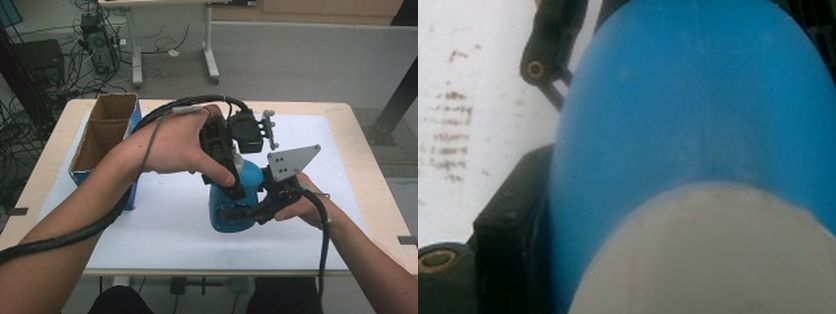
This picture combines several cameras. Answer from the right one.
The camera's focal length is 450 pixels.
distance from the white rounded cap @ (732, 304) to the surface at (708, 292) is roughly 0.3 centimetres
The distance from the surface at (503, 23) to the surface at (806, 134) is 33.4 centimetres.
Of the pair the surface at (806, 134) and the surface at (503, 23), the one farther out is the surface at (503, 23).
